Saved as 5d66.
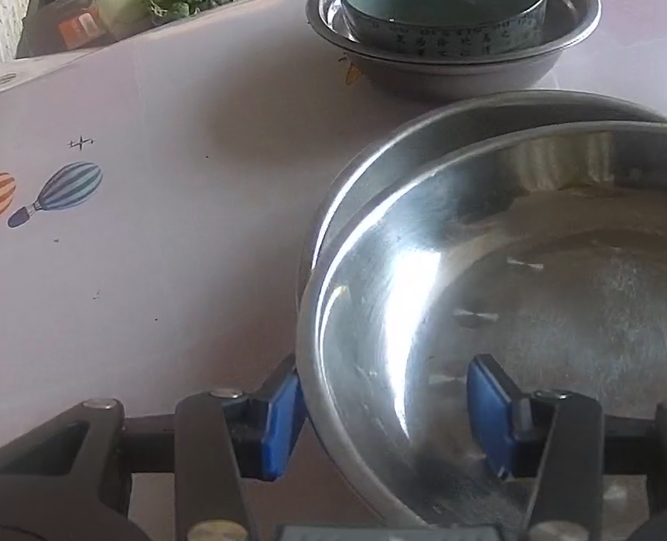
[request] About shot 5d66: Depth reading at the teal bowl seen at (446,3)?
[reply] 30.7 cm
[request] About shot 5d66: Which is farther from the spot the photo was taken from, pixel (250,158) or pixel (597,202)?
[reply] Pixel (250,158)
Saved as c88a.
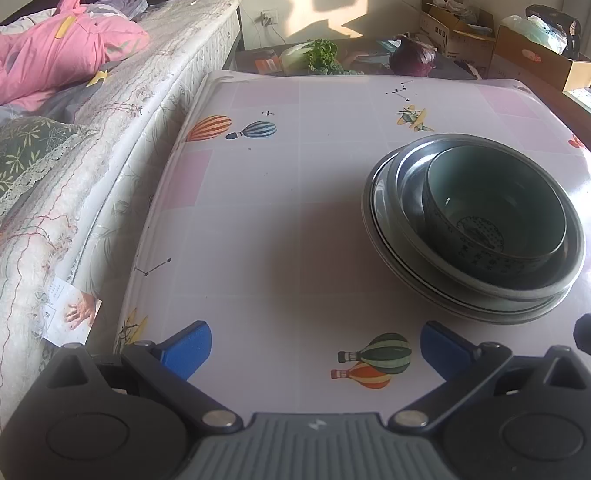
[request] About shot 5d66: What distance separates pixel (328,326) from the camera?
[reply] 15.5 cm
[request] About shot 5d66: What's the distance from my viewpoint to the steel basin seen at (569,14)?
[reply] 27.8 cm
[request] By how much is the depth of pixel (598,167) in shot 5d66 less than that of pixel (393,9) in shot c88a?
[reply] 125.6 cm
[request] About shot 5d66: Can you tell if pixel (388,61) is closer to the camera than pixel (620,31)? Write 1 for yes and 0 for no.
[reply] 1
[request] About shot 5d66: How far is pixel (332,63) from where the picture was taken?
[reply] 33.8 cm
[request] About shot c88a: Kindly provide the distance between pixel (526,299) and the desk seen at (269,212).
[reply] 22.0 cm
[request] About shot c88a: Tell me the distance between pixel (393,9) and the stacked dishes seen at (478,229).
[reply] 182.7 cm
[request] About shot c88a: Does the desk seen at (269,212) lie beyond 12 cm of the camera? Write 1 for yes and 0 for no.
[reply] 1
